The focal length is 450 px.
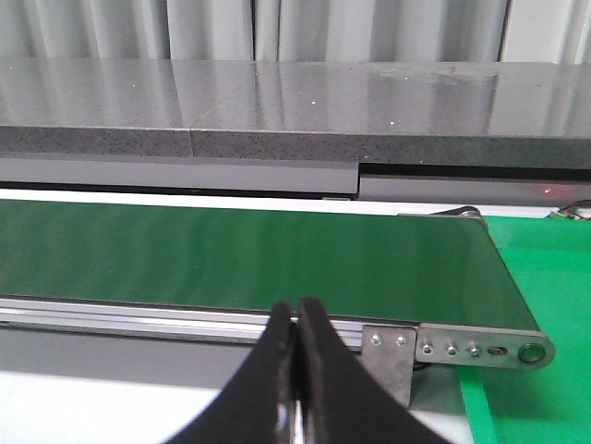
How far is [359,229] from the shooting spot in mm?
400

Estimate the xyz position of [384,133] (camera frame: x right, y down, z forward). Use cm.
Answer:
(11.5, -9.7, 56.7)

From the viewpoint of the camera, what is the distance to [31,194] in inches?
24.72

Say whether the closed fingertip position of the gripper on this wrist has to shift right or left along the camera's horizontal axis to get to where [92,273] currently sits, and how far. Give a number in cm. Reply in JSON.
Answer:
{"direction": "left", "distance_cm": 15.3}

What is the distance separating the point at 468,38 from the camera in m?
1.088

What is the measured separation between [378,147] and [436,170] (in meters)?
0.091

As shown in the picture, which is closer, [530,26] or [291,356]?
[291,356]

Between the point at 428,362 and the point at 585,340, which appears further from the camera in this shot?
the point at 585,340

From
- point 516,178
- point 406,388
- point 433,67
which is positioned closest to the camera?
point 406,388

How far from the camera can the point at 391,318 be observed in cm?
29.4

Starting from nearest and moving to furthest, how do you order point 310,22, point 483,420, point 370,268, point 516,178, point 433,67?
1. point 483,420
2. point 370,268
3. point 516,178
4. point 433,67
5. point 310,22

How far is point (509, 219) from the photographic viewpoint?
49.5 centimetres

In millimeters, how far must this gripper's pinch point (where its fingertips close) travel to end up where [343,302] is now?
198

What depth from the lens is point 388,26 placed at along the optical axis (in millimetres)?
1104

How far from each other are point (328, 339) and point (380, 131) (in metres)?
0.511

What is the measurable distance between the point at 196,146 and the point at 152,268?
0.920 feet

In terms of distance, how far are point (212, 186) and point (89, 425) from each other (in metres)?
0.371

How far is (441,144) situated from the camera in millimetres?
559

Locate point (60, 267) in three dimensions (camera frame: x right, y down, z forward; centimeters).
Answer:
(-17.7, 4.3, 35.1)

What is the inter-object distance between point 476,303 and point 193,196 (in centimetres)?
42.8

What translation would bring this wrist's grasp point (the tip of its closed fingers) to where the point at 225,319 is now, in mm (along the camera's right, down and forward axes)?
(-48, 41, 189)

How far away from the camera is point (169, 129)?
0.593m

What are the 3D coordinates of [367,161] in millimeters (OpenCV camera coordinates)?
(95, -64, 582)

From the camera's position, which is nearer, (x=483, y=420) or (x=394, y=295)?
(x=483, y=420)

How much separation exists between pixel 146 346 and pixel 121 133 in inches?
12.83

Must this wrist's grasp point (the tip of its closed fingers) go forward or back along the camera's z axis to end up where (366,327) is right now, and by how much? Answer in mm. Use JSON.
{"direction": "forward", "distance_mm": 179}

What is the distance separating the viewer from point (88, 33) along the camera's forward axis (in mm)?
1201
